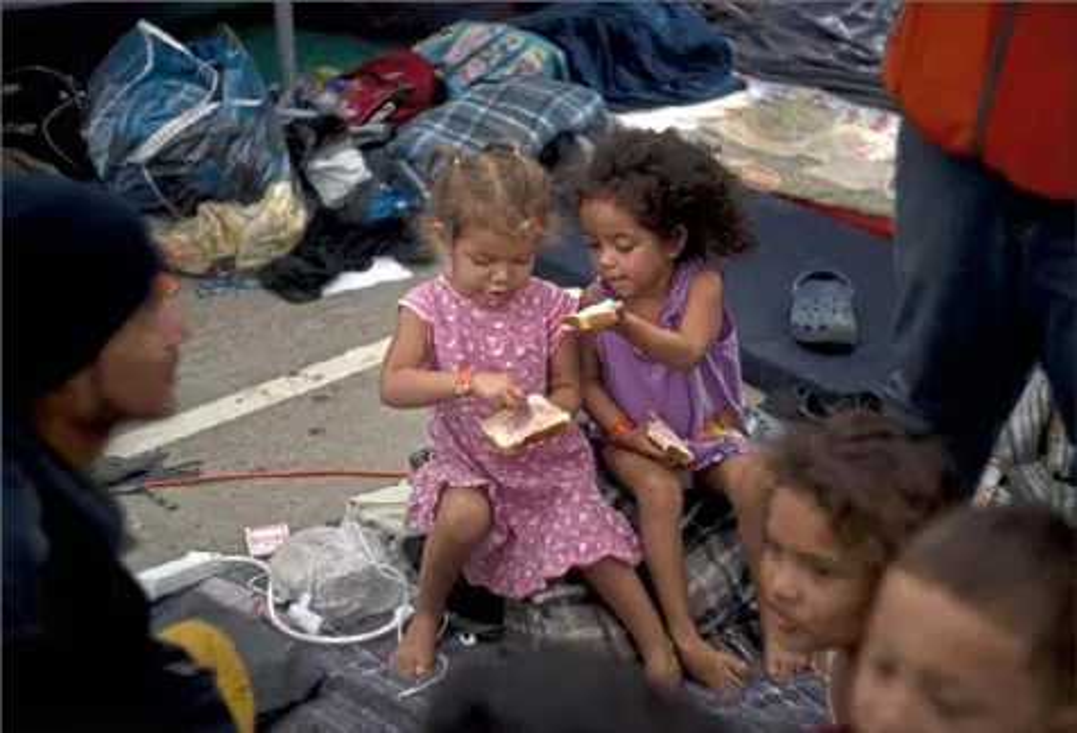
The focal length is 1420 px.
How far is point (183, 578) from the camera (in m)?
3.139
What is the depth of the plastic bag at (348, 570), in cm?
310.2
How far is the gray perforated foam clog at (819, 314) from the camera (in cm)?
416.4
